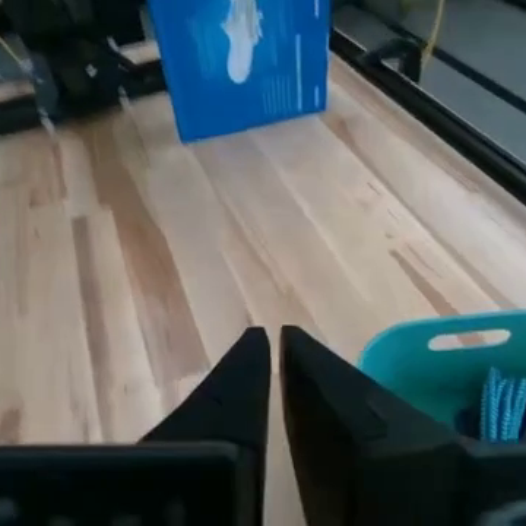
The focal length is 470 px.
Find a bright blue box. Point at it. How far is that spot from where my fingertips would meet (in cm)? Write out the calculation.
Where the fingertips would meet: at (277, 343), depth ≈ 10.9 cm
Bright blue box: at (241, 46), depth ≈ 49.7 cm
Forward = object depth - fingertip depth = 49.7 - 10.9 = 38.8 cm
Right of the fingertips ≈ 0.0 cm
Down from the fingertips ≈ -24.7 cm
Straight-line distance = √(forward² + right² + down²) = √(38.8² + 0.0² + (-24.7)²) = 46.0 cm
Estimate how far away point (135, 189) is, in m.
0.52
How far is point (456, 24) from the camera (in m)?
2.49
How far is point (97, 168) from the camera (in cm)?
55.2
